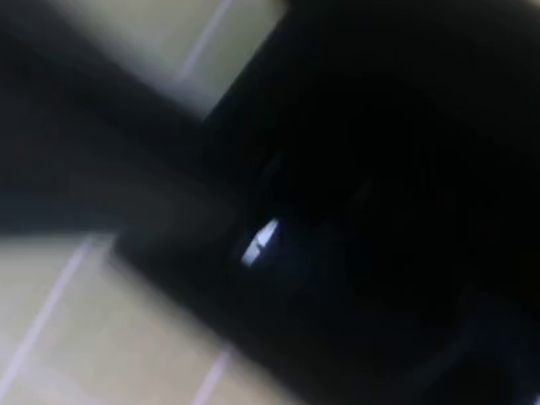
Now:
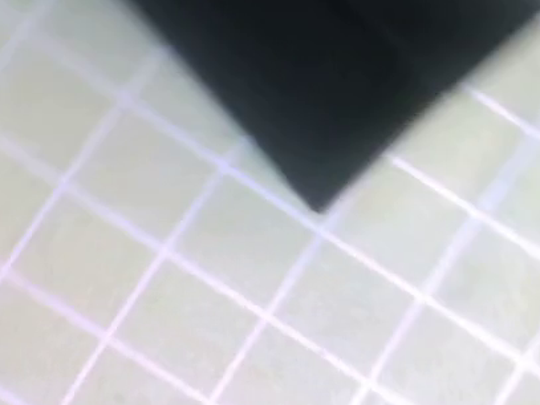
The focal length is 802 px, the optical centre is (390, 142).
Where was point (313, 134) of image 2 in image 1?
out of view
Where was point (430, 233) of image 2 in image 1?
out of view
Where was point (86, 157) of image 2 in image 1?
out of view
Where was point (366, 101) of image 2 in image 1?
out of view
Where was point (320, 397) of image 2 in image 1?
out of view
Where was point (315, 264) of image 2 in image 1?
out of view
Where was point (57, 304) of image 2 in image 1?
out of view
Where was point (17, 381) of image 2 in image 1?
out of view
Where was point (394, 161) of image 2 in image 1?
out of view
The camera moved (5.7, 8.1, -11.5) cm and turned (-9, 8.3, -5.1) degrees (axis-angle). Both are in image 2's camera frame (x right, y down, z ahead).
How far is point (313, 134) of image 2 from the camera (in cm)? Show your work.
Match in image 1: out of view, so can't triangulate
Depth by eye ≈ 28.8 cm
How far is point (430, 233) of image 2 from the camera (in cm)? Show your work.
Match in image 1: out of view, so can't triangulate
Depth by eye ≈ 32.4 cm
